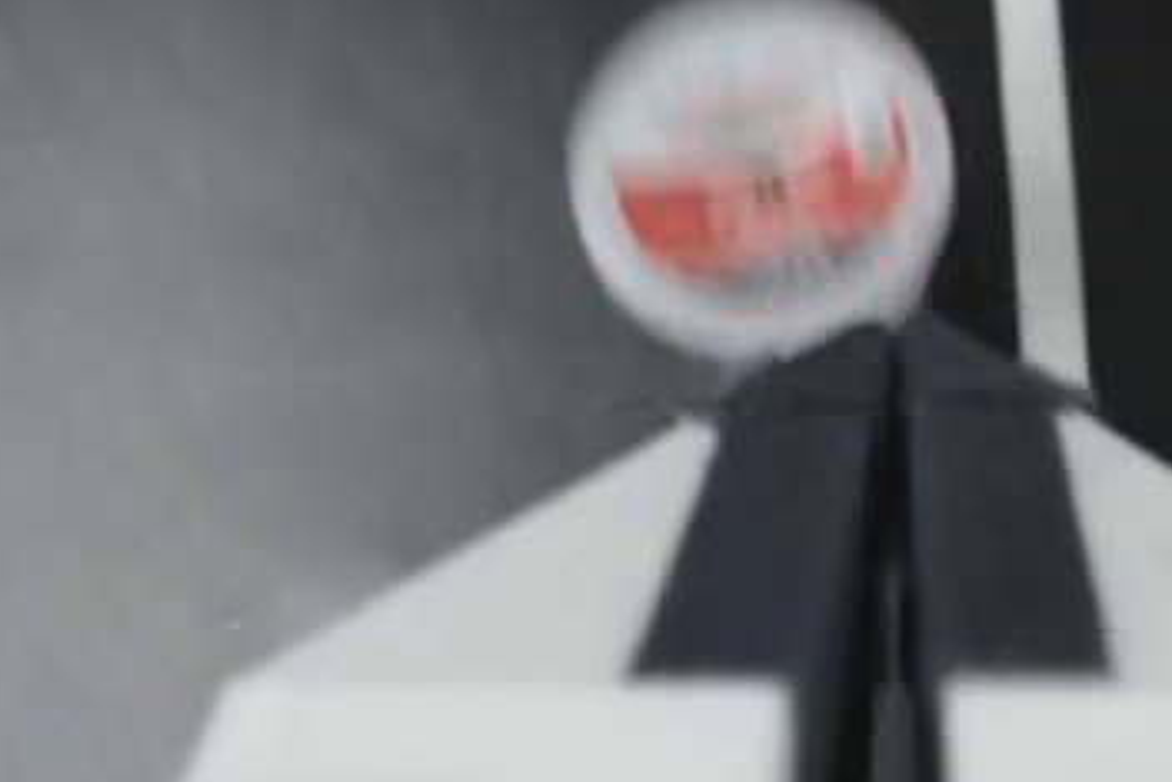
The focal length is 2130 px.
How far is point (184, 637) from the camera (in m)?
0.31
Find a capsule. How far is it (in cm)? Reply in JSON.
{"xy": [764, 171], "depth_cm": 29.4}
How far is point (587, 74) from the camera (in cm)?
33.2
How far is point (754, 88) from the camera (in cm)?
29.9
